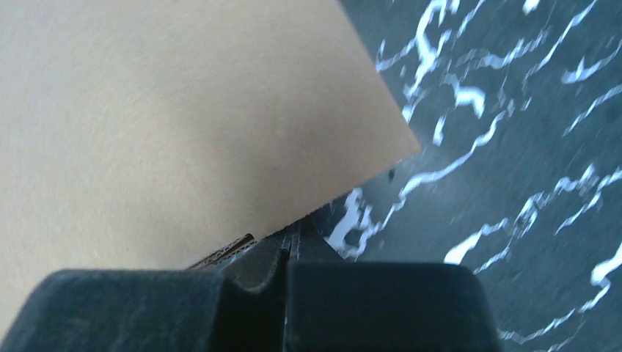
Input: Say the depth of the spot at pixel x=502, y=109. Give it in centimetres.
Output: Somewhere near 15.0 cm.
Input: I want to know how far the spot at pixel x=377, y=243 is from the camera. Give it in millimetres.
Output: I'd say 167 mm.
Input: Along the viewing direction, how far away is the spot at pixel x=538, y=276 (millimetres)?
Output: Estimated at 162 mm.
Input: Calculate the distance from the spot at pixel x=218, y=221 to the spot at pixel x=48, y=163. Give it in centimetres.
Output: Estimated: 9.4 cm.
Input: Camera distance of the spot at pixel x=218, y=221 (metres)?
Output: About 0.166 m from the camera.
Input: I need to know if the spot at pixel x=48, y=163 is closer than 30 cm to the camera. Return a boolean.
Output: true
